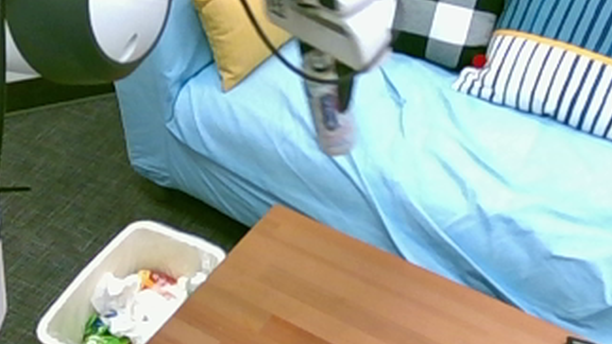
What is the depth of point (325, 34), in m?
0.88
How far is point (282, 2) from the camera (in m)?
0.92
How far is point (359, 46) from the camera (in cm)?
83.2
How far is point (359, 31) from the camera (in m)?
0.82
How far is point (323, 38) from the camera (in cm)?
88.9
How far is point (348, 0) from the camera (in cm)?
79.8
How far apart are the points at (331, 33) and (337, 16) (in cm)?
4.5
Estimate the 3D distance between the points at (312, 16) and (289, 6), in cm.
4.2
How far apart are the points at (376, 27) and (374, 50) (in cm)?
2.6
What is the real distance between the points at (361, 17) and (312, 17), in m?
0.09
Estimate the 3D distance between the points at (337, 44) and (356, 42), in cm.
4.6
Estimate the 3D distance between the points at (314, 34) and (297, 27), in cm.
3.3
